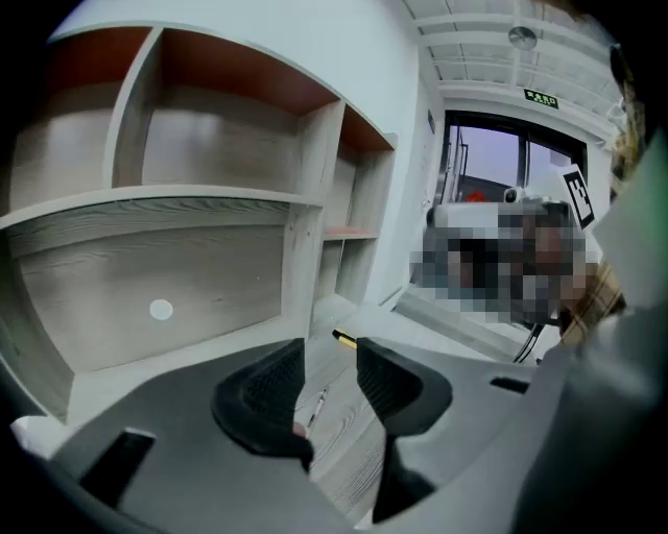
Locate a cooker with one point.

I don't see any cooker in this image.

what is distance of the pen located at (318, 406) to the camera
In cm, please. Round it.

around 23 centimetres

